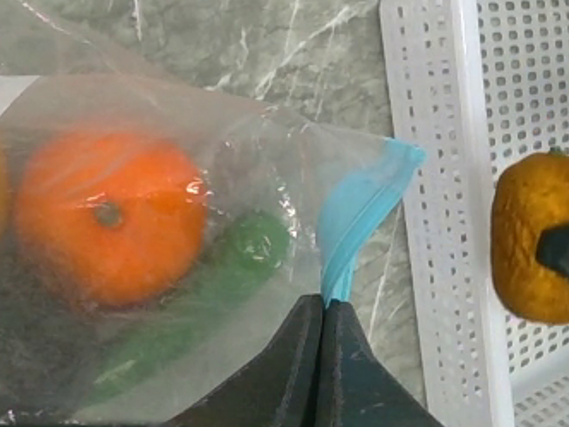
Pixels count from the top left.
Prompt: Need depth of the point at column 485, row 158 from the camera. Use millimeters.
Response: 293 millimeters

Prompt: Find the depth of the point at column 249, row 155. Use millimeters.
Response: 334 millimeters

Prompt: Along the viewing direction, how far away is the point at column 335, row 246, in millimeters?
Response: 145 millimeters

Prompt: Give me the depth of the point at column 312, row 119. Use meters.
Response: 0.367 meters

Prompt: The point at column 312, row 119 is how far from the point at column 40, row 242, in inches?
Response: 6.5 inches

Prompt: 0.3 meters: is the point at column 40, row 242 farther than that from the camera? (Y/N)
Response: N

